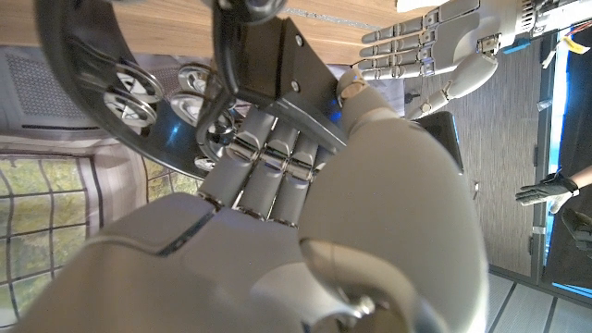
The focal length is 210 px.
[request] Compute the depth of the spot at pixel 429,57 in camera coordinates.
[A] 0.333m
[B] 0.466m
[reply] A
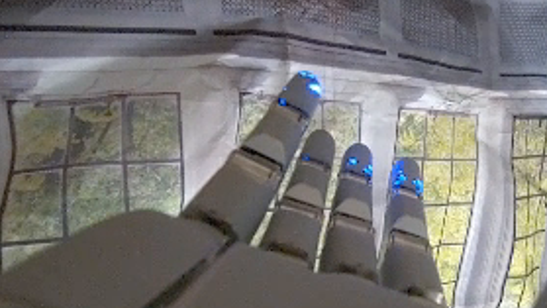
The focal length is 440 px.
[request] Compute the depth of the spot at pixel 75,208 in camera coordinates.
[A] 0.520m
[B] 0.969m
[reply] A
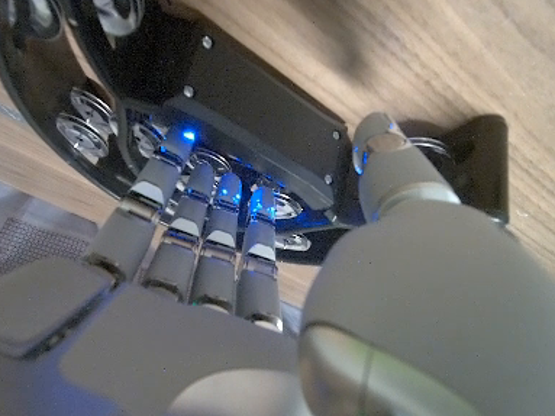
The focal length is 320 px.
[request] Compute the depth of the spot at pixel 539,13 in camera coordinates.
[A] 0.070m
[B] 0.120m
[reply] B
